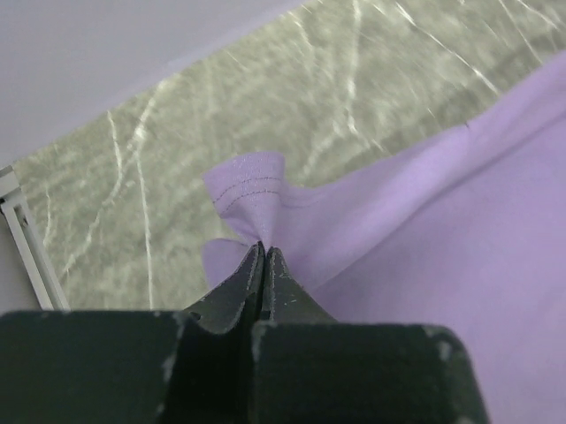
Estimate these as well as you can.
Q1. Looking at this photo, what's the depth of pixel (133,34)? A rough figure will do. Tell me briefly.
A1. Around 0.31 m.

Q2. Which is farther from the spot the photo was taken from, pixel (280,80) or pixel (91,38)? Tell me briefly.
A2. Pixel (280,80) is deeper.

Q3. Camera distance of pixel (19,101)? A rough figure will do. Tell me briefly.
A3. 0.31 m.

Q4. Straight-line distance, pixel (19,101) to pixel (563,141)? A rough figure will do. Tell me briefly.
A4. 0.50 m or so.

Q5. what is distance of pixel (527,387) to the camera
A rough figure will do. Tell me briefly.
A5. Approximately 0.28 m.

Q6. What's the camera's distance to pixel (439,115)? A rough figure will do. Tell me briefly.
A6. Close to 0.34 m.

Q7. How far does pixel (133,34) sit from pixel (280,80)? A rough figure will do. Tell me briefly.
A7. About 0.14 m, straight-line.

